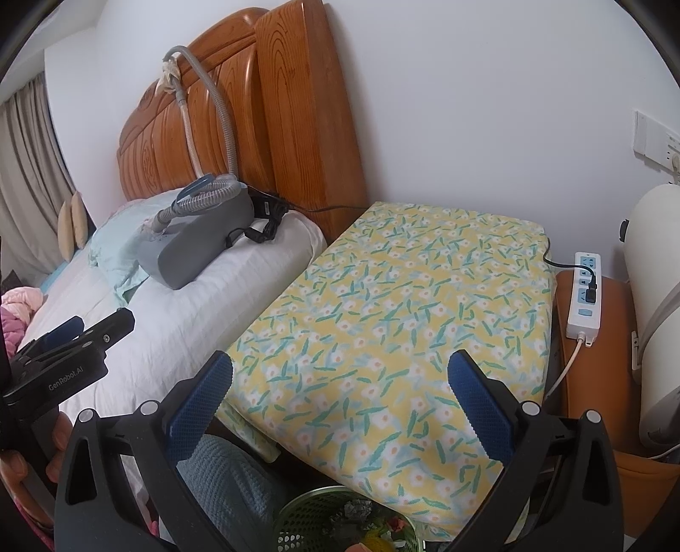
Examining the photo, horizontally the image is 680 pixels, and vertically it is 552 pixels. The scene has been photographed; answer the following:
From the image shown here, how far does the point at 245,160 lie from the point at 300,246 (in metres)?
0.246

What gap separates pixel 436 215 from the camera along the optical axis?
503 millimetres

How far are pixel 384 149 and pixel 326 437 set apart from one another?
566 millimetres

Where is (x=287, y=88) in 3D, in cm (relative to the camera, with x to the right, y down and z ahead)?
(-10.1, -37.8, 40.9)

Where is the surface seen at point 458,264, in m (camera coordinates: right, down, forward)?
(0.190, -0.024, 0.387)

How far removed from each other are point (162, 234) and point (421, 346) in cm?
46.7

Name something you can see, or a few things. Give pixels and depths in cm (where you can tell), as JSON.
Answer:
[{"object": "yellow flowered cloth", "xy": [404, 297], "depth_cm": 36.3}, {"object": "power strip", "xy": [586, 297]}, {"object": "green mesh basket", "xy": [314, 515]}]

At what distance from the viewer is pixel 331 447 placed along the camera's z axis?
0.226 m

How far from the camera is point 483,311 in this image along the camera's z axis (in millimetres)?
309

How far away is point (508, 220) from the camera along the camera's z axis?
0.439 metres

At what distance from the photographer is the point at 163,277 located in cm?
38.4

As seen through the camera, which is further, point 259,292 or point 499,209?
point 499,209

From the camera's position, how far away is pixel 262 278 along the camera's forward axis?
430 millimetres

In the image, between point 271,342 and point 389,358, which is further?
point 271,342

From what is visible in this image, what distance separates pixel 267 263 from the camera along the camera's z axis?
44.5 cm

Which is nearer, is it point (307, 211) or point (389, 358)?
point (389, 358)

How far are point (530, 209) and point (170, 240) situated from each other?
706mm

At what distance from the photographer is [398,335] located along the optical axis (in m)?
0.318
